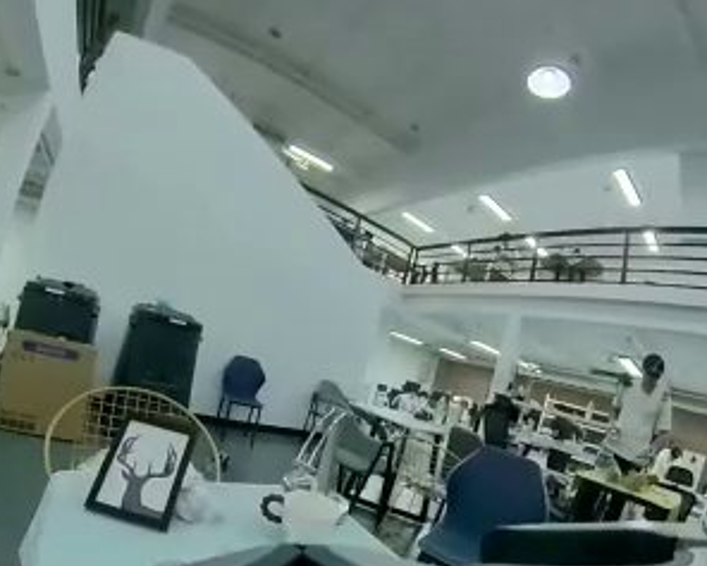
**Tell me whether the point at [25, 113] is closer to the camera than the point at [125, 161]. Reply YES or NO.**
YES

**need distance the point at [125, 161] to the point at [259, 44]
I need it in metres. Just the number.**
3.11

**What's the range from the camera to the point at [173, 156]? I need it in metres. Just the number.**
3.12

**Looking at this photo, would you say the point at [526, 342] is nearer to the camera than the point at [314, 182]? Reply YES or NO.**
YES

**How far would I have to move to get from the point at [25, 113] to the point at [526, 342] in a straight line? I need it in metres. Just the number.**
5.92

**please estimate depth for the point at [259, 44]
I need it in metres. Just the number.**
4.81

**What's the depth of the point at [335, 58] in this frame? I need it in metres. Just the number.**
4.88

